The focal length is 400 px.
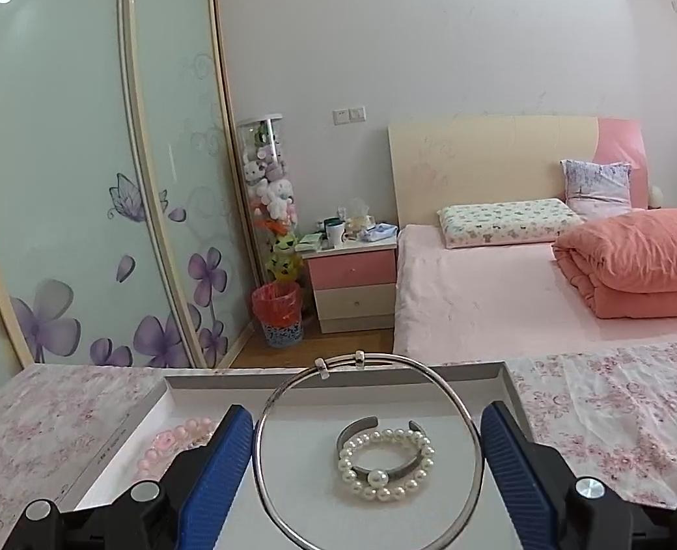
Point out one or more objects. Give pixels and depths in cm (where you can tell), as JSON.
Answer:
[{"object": "thin silver bangle", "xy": [472, 470]}, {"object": "white pearl bracelet", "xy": [384, 462]}, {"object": "silver cuff", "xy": [362, 426], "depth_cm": 30.1}]

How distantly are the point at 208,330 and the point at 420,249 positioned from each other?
1.051 m

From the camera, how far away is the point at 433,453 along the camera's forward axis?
24.8 centimetres

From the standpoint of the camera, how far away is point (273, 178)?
206.4cm

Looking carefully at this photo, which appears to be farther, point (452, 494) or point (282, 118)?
point (282, 118)

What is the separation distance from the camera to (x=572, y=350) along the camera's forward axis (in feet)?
2.803

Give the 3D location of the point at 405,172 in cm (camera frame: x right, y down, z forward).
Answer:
(34.5, -54.6, 205.7)

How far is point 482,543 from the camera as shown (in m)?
0.183

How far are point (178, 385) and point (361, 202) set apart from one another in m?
1.888

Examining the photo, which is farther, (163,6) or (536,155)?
(536,155)

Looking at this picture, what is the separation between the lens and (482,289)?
49.90 inches

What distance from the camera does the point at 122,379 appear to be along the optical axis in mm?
454

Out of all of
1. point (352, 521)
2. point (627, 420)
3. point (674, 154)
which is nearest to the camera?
point (352, 521)

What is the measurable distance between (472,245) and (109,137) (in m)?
1.535

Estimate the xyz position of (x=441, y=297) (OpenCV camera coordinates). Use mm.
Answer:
(334, 70, 1274)

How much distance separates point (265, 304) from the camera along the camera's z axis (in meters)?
1.991

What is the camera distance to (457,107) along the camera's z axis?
196.9 cm

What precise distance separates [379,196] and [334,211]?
27.1 centimetres
